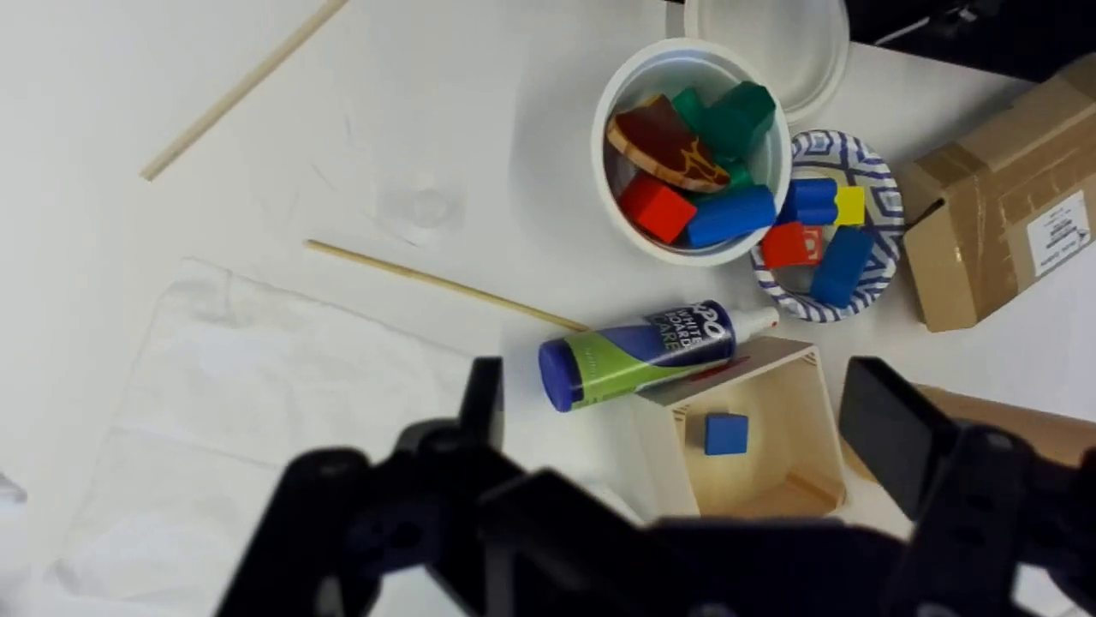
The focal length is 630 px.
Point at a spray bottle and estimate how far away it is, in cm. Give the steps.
Pixel: (639, 351)
Edges: (651, 315), (668, 379)
Apparent size = sqrt((668 - 651)^2 + (379 - 315)^2) = 66 px
Real size: about 4.7 cm
Depth = focal length * real size / apparent size = 630 * 4.7 / 66 = 44.9 cm
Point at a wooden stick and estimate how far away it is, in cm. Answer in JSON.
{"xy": [447, 285], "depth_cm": 43.8}
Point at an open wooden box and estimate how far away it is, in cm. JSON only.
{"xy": [762, 428], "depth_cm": 51.3}
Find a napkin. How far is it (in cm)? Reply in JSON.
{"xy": [283, 410], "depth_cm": 41.4}
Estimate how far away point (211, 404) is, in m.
0.40
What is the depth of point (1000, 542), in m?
0.08
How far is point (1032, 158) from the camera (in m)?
0.51
